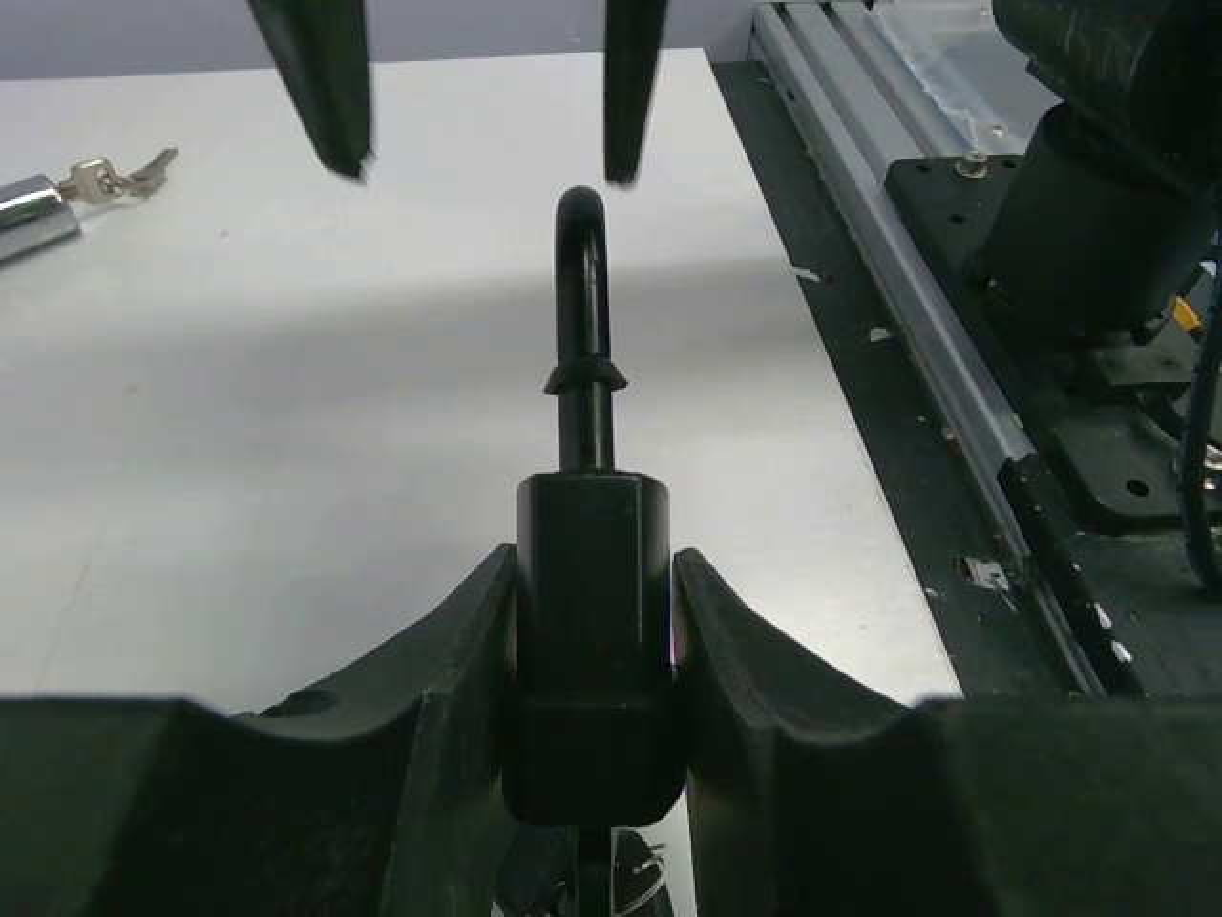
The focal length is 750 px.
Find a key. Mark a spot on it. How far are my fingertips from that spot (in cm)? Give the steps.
Where the fingertips would meet: pixel (596, 562), depth ≈ 14.9 cm
Key: pixel (96, 182), depth ≈ 32.4 cm
Forward = object depth − fingertip depth = 32.4 − 14.9 = 17.5 cm
Right of the fingertips ≈ -22.6 cm
Down from the fingertips ≈ -14.5 cm
Distance = √(forward² + right² + down²) = √(17.5² + (-22.6)² + (-14.5)²) = 32.1 cm
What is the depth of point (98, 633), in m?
0.20
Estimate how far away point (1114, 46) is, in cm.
18.0
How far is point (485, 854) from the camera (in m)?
0.10
